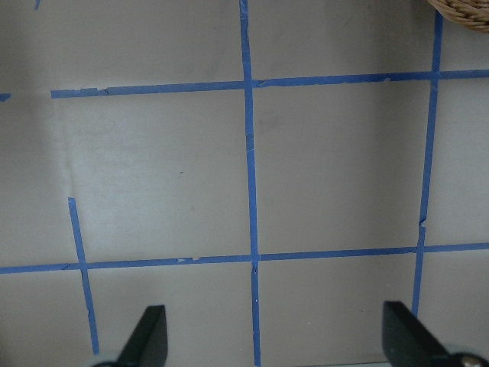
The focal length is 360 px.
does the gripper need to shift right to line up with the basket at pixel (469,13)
Yes
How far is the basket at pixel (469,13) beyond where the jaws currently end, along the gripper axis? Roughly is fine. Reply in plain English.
Only counting the approach direction, the basket at pixel (469,13) is forward of the fingertip plane by 0.22 m.
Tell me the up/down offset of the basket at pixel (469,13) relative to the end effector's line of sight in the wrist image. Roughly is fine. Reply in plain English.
On the wrist cam picture, the basket at pixel (469,13) is away from where the fingers aim, vertically, by 0.21 m up.
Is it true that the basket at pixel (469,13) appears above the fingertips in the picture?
Yes.
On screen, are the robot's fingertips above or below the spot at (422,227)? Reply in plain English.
The robot's fingertips appear below the spot at (422,227) in the image.
